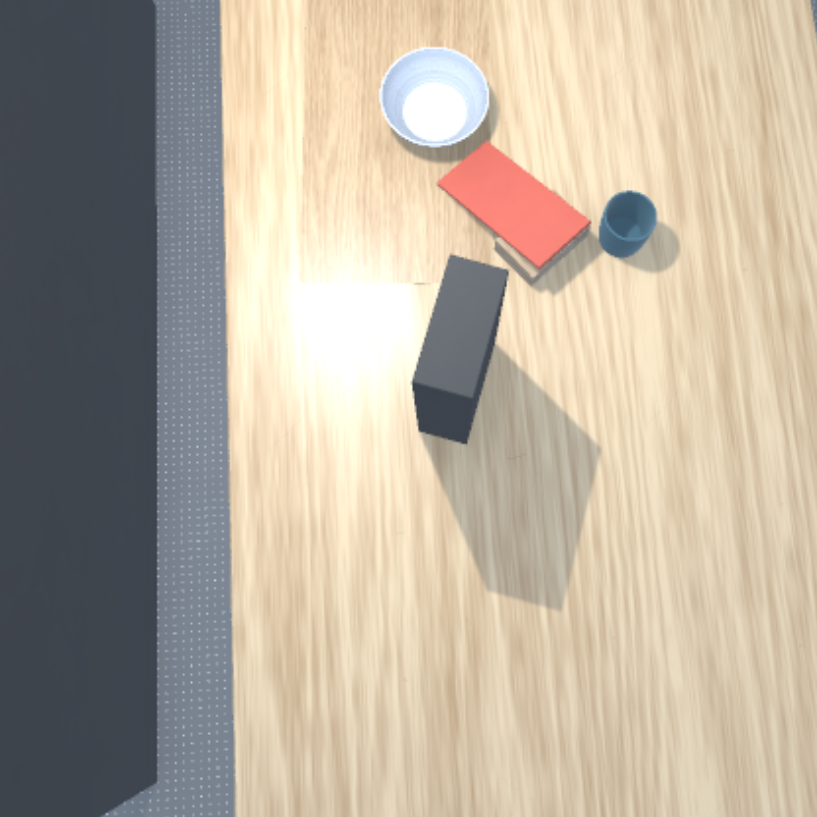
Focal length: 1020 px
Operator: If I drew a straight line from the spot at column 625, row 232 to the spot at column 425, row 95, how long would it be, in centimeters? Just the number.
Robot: 27
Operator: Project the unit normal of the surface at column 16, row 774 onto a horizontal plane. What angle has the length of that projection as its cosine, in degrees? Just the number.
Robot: 0
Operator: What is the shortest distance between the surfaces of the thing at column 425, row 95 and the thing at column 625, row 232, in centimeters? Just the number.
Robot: 16
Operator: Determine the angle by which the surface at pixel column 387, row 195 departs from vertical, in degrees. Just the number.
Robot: 90
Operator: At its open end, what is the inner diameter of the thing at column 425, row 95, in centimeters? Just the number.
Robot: 11
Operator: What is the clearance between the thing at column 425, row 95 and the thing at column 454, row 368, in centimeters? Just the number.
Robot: 19
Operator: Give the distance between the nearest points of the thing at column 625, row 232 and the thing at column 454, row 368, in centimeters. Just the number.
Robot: 15
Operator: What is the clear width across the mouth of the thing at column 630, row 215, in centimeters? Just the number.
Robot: 5
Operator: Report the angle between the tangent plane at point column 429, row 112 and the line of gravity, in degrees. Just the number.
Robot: 90
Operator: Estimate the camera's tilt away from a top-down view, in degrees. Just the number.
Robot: 11
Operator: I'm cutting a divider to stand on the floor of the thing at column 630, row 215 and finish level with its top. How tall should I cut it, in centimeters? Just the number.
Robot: 6
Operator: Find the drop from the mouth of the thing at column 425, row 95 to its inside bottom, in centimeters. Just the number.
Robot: 4
